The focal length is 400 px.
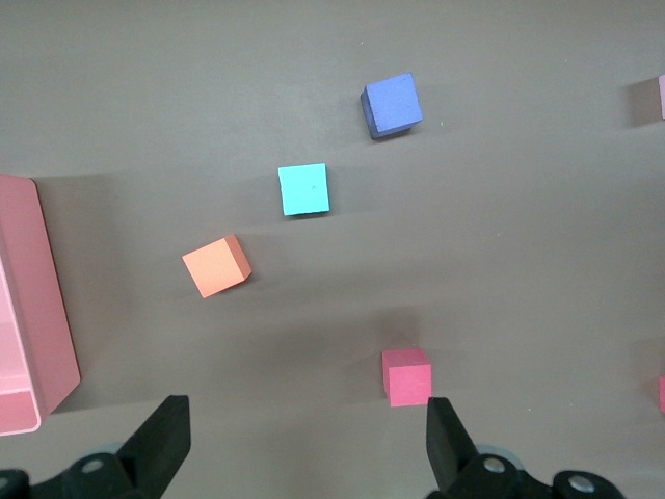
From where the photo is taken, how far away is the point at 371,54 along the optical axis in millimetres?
537

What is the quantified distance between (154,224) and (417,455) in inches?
20.89

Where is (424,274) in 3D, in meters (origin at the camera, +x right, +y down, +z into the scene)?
(0.129, 0.031, 0.588)

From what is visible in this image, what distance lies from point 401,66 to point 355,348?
1.324ft

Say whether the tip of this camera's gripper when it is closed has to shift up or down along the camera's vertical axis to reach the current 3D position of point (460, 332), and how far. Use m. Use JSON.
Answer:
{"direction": "down", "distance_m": 0.055}

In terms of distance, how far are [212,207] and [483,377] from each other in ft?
1.57

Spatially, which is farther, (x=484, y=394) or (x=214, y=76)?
(x=484, y=394)

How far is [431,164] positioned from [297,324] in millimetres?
299

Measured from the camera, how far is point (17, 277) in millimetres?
475

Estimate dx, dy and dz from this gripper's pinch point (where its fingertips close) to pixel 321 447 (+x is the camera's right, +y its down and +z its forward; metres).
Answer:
(-0.012, 0.239, 0.459)

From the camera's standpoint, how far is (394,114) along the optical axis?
49.2 centimetres

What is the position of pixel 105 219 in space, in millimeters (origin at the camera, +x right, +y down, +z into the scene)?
(-319, -47, 554)

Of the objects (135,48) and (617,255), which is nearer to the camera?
(135,48)

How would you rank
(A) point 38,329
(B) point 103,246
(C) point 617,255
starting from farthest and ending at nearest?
(C) point 617,255 → (B) point 103,246 → (A) point 38,329

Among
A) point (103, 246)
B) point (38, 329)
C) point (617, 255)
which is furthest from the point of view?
point (617, 255)

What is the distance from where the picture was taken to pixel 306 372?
603 mm

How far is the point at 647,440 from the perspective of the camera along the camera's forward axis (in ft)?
2.13

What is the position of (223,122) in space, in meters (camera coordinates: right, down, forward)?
(-0.151, -0.178, 0.541)

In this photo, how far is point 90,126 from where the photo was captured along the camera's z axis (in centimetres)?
53.3

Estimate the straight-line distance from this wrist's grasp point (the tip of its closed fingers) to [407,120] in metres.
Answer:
0.41

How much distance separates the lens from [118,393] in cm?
59.4

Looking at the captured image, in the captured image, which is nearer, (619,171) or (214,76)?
(214,76)

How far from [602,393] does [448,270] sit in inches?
12.85

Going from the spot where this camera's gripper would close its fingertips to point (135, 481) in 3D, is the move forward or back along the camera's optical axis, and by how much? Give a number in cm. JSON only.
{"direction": "back", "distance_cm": 5.2}

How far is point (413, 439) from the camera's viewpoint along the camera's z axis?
0.63 meters

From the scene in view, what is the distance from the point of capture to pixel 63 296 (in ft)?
1.86

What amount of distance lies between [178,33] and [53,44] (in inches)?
6.28
